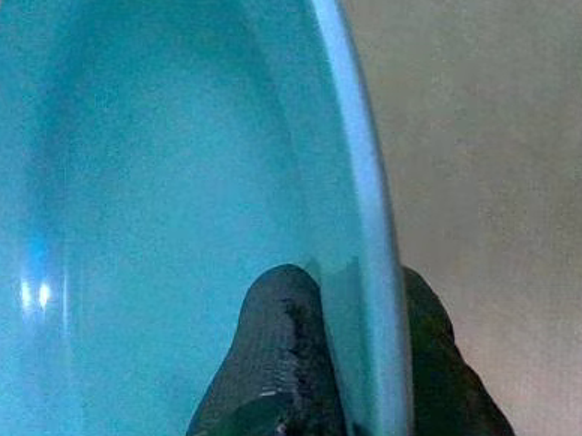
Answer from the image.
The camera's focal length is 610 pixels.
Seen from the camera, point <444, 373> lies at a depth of 6.5 cm.
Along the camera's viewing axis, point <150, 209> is 14.9 cm out.
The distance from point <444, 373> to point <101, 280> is 13.8 cm.
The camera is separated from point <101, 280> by 18.2 cm.
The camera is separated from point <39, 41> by 17.7 cm.
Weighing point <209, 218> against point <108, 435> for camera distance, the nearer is point <209, 218>.
